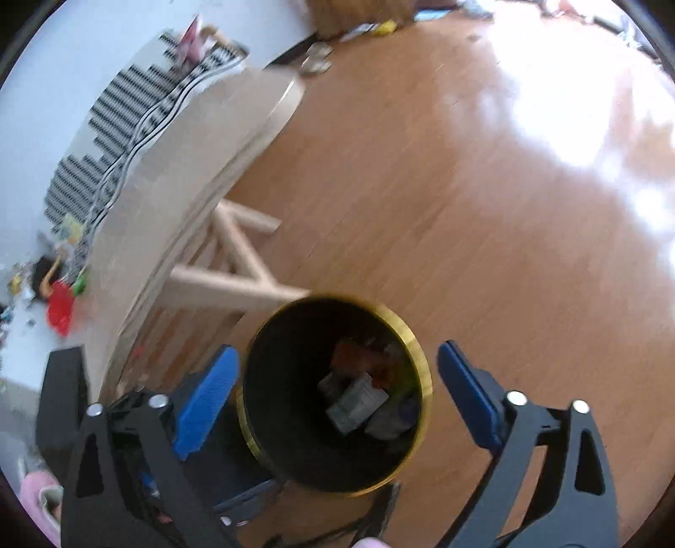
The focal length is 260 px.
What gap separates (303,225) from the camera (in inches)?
29.96

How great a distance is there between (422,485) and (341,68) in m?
1.727

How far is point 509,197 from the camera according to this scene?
0.516 meters

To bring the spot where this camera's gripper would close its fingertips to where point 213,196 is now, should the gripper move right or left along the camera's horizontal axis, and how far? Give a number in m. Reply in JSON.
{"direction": "left", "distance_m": 0.104}

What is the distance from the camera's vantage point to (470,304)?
1.600 ft

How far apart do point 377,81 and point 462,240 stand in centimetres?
87.2

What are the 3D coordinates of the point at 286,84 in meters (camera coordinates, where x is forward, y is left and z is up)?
(0.206, 0.054, 0.194)

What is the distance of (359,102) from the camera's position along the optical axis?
0.888 meters

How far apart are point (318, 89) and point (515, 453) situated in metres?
1.445

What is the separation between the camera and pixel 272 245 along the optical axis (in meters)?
0.790

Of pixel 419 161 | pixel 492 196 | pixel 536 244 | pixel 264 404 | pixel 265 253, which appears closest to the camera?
pixel 264 404

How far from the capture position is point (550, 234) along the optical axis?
44.2 centimetres

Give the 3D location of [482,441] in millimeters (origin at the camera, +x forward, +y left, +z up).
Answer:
(67, -50, -58)

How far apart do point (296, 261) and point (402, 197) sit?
34.1 cm

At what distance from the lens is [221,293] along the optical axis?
320 mm

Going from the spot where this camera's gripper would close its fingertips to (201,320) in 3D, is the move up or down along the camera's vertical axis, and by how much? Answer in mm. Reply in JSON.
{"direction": "down", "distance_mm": 87}

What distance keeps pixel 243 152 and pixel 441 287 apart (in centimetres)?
47.3

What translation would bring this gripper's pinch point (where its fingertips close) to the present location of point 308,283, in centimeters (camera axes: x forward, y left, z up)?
(55.4, 8.3, 1.8)

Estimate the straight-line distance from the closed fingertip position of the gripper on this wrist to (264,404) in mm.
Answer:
303

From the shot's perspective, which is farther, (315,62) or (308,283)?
(315,62)

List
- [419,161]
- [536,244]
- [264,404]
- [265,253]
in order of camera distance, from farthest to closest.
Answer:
[265,253] → [419,161] → [536,244] → [264,404]

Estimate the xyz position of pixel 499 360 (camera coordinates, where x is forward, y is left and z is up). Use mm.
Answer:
(421, -316, -166)

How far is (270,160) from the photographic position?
0.978 meters

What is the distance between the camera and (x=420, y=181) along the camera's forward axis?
64.2cm

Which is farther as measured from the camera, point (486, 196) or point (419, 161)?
point (419, 161)

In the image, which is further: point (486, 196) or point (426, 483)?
point (486, 196)

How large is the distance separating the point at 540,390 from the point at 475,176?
1.767ft
